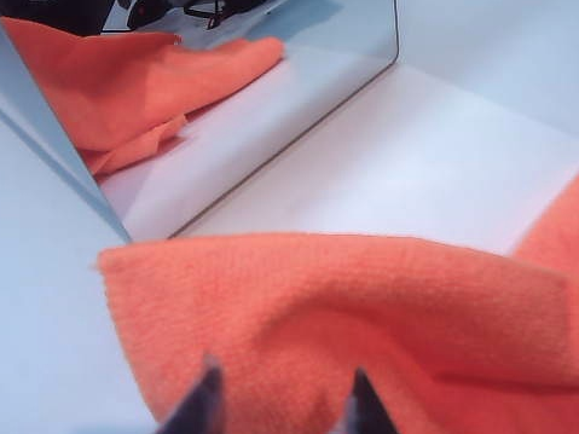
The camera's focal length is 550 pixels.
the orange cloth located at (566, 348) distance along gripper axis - 6.1 cm.
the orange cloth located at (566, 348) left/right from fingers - 8.0 cm right.
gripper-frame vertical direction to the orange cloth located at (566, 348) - Down.
